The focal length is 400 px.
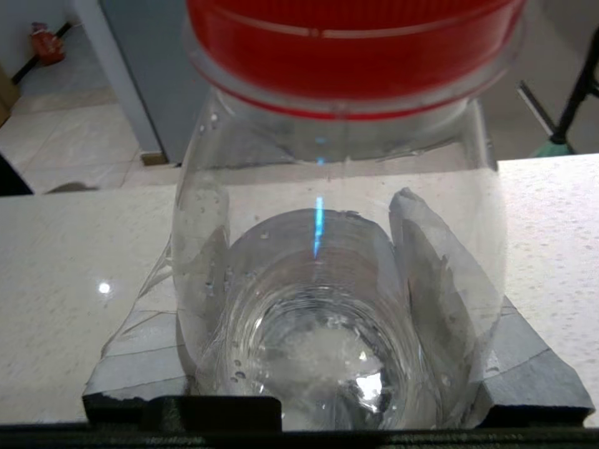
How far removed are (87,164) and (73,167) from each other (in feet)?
0.26

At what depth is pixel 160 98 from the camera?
1.62 meters

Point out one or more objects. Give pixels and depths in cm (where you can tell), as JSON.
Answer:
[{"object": "counter", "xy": [1, 299], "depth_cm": 38.0}, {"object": "bottle", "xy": [337, 280]}]

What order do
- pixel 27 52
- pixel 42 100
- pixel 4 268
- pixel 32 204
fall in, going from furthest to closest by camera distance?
pixel 27 52 → pixel 42 100 → pixel 32 204 → pixel 4 268

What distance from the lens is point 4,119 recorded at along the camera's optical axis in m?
2.56

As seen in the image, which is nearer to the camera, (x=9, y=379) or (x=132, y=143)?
(x=9, y=379)

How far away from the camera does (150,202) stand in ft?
1.50

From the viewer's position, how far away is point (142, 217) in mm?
441

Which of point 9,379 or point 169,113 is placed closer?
point 9,379

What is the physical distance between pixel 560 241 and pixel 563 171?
99 mm

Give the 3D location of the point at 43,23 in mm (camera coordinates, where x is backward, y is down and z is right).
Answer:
(-3235, -1686, -2146)

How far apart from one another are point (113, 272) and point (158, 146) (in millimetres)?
1528

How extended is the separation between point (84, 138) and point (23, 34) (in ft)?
5.03

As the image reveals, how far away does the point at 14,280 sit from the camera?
39.5cm

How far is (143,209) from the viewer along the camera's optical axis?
17.71 inches

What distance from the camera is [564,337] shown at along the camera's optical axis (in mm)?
307

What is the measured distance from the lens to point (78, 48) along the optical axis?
321.4 centimetres

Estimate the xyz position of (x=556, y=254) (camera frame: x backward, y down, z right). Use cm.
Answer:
(-35.8, 2.6, 22.1)
